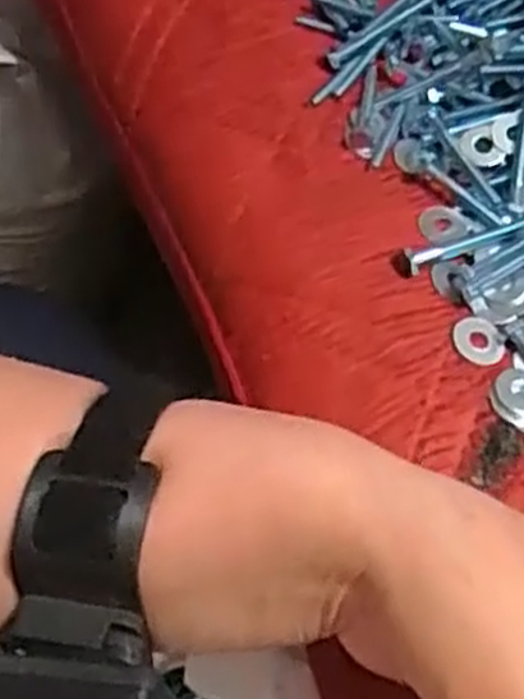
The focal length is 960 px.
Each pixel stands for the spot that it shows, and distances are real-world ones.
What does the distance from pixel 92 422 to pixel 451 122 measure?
0.810 feet

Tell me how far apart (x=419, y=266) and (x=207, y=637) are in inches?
7.10

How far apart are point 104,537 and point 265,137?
0.753 feet

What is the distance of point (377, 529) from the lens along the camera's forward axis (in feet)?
0.857

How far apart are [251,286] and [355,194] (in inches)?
2.53

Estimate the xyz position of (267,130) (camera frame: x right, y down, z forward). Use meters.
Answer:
(0.003, -0.103, 0.444)

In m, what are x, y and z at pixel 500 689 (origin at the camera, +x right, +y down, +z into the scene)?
(0.059, 0.083, 0.246)

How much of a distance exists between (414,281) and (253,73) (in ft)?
0.473

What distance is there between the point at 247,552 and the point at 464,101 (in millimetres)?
272

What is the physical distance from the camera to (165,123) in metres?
0.478

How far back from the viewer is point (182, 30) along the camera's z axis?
498 mm

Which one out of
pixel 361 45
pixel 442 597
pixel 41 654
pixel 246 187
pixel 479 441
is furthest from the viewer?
pixel 361 45

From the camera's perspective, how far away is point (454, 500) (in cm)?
26.9

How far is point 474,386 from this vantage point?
14.71 inches

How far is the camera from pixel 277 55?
1.559ft

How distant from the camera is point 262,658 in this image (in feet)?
1.236

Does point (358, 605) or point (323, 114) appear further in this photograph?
point (323, 114)

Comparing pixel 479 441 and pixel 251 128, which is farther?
pixel 251 128

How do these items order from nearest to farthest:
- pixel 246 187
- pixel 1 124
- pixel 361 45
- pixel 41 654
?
pixel 41 654
pixel 246 187
pixel 361 45
pixel 1 124

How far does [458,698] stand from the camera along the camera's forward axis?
0.822ft

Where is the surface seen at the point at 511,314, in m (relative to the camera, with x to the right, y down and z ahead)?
(0.102, -0.014, 0.388)

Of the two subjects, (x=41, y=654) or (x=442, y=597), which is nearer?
(x=442, y=597)

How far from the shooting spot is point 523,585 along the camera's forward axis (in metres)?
0.253
